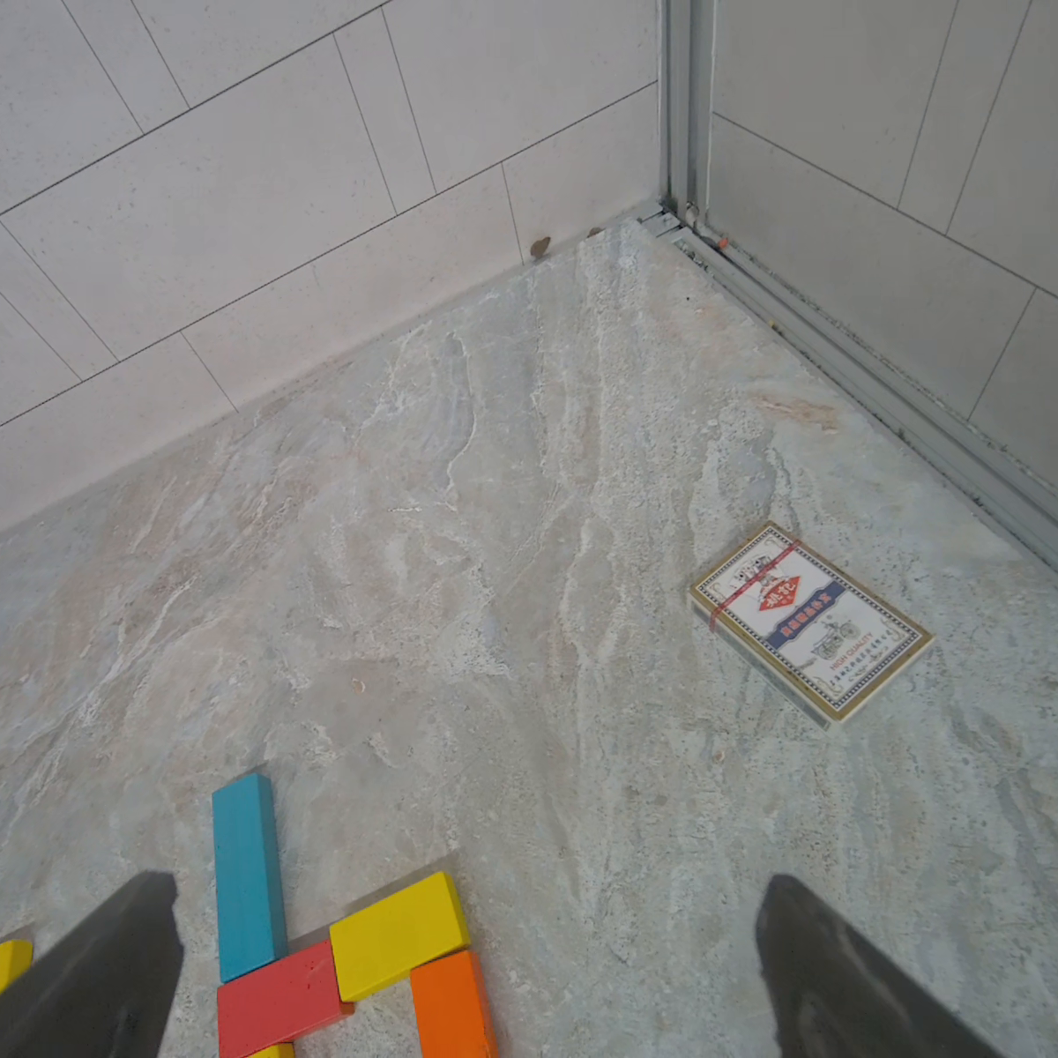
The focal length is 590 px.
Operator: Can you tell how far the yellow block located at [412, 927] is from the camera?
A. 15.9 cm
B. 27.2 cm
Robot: B
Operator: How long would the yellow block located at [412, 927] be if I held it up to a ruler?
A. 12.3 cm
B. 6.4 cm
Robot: B
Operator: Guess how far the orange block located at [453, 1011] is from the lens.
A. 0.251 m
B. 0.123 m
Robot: A
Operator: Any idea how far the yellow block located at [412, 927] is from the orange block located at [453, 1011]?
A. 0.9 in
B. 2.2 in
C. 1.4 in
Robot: C
